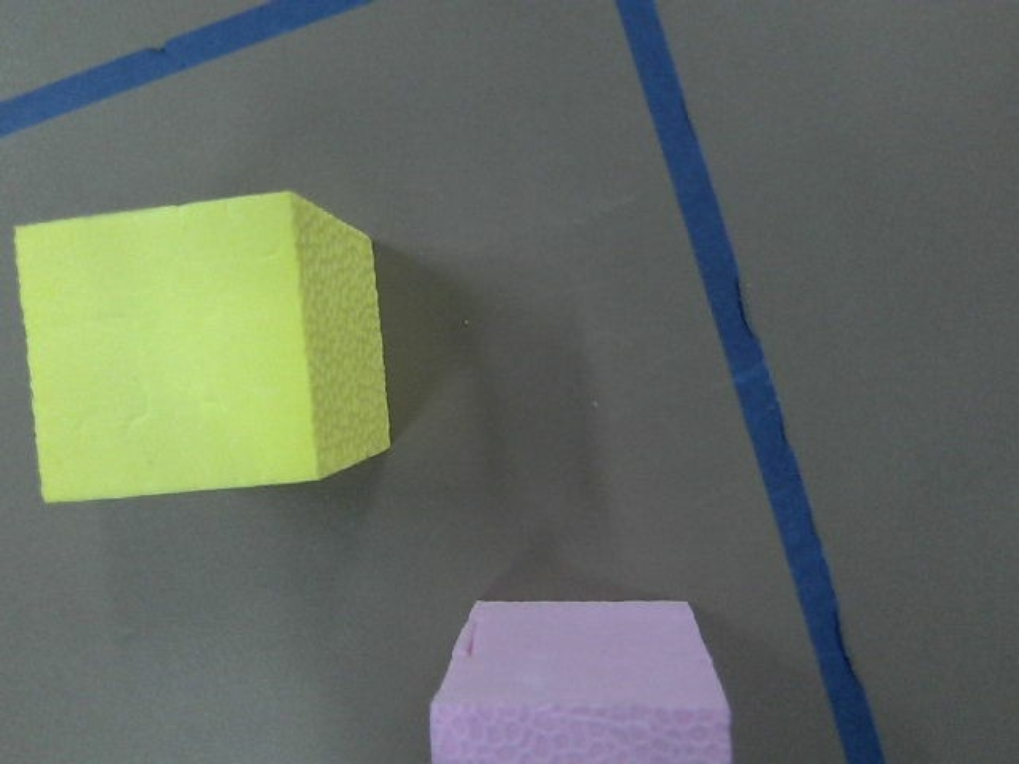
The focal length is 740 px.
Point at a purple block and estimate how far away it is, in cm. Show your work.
Position in the image: (564, 683)
Edge pixels: (443, 682), (718, 682)
Size in the image = 718 - 443 = 275 px
Actual size ~ 5.7 cm
Distance = focal length * actual size / size in the image = 740 * 5.7 / 275 = 15.3 cm
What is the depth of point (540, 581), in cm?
21.1
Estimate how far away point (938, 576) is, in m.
0.199
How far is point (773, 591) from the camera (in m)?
0.204
